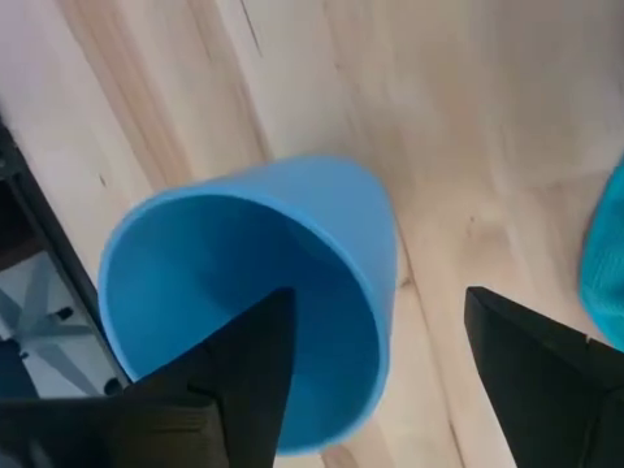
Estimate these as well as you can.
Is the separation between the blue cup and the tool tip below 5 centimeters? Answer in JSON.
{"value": false}

